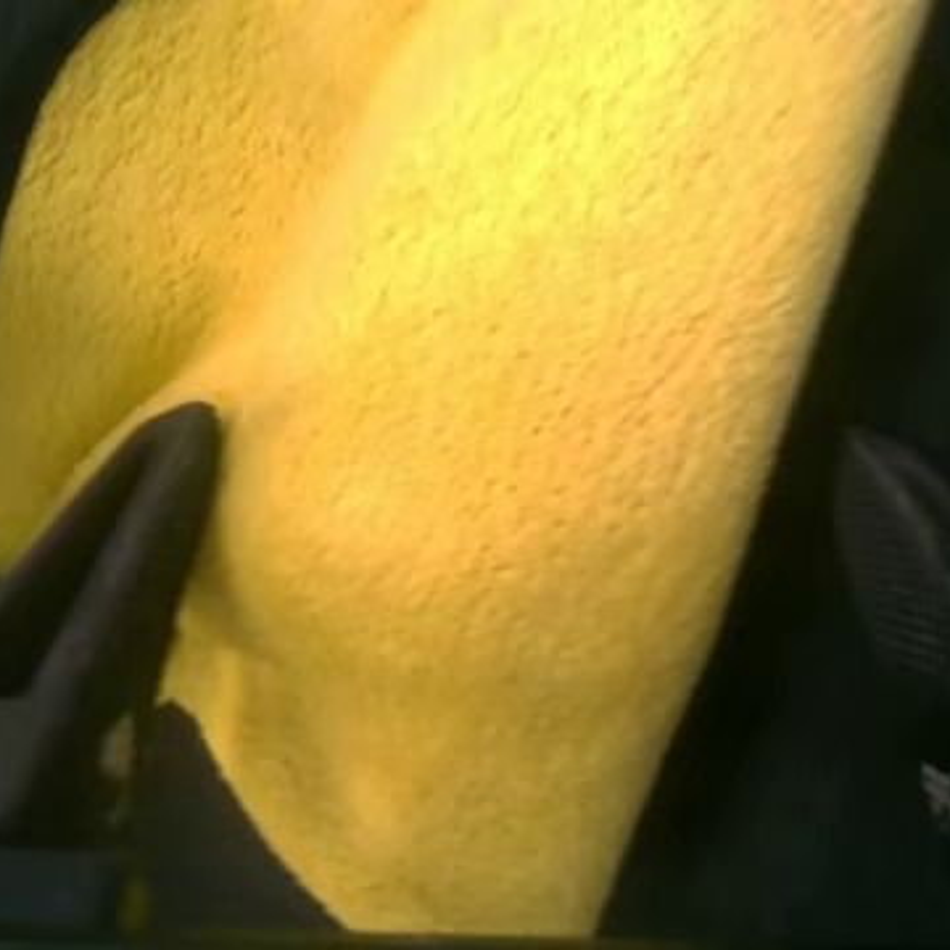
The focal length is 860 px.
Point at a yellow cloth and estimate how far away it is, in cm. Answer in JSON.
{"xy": [439, 228], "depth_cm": 10.9}
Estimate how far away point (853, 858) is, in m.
0.122
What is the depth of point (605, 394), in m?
0.105
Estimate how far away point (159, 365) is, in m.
0.132
